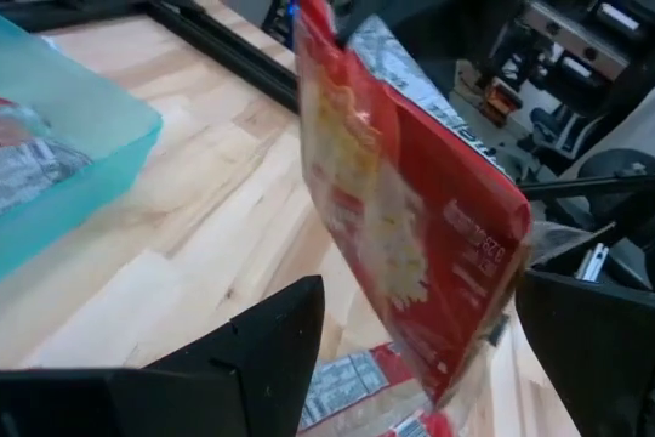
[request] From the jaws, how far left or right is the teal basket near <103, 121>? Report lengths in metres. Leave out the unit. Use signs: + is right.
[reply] -0.242
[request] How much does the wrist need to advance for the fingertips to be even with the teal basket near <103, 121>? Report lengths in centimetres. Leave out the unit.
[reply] 23.3
